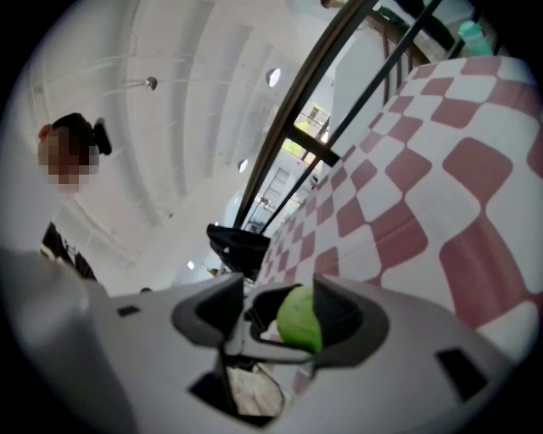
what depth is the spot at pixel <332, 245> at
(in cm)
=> It's 24.4 centimetres away.
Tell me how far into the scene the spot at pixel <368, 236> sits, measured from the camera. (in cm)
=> 17.2 centimetres, roughly.
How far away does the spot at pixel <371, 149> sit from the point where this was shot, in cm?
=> Maybe 25.3 centimetres.
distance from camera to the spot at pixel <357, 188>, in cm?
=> It's about 25.2 centimetres away.
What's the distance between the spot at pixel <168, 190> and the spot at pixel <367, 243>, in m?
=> I'd say 4.669 metres.
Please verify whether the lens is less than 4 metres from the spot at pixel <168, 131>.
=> yep
